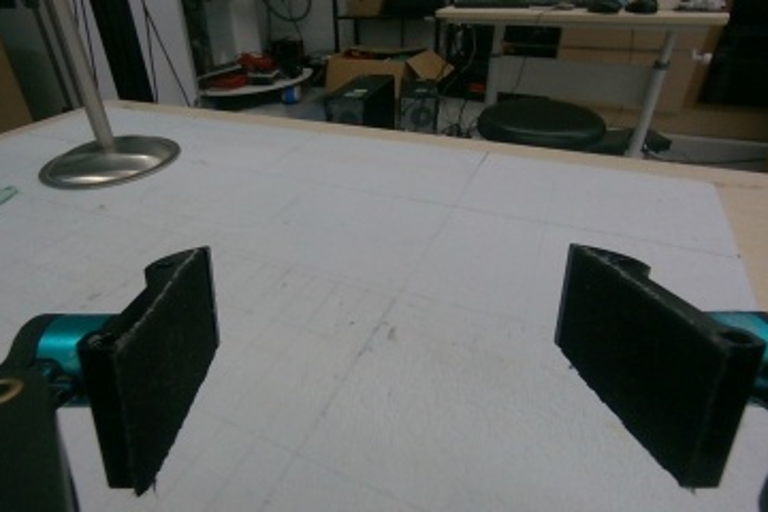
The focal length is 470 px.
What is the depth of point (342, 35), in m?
3.716
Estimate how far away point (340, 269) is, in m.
0.320
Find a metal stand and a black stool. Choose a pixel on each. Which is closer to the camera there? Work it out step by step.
Metal stand: pixel (112, 161), depth ≈ 49.2 cm
Black stool: pixel (532, 122), depth ≈ 117.5 cm
Compare the depths: 49.2 < 117.5
Closer to the camera: metal stand
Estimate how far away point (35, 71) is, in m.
2.150
